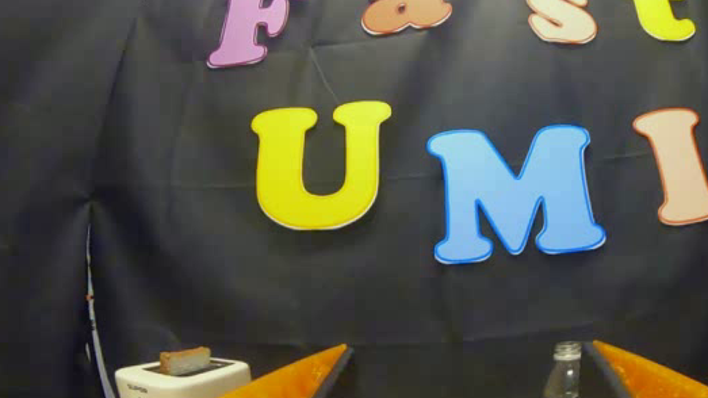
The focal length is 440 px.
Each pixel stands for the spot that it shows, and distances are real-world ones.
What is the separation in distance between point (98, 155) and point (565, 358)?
1.097 metres

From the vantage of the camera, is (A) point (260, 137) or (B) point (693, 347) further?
(A) point (260, 137)

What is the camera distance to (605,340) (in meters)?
0.676

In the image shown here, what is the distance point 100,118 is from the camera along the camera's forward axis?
0.994 metres

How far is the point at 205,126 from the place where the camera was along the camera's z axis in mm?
950

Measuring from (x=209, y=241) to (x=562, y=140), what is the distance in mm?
741

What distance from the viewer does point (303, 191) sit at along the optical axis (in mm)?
869

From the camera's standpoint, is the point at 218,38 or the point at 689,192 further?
the point at 218,38

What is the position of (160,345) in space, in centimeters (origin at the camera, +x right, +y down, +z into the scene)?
(-44.8, 36.1, 86.4)

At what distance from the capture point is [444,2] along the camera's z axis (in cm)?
89.6

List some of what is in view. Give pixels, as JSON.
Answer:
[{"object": "white toaster", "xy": [179, 385]}]

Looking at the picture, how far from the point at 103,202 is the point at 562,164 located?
1.030 meters

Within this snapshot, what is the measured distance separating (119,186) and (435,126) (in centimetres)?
74.5

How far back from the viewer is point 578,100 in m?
0.777

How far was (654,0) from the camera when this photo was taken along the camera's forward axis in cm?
77.2

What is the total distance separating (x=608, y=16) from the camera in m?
0.800

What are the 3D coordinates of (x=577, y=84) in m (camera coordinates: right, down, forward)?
(0.440, -0.268, 0.784)

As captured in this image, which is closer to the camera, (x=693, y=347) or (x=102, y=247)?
(x=693, y=347)
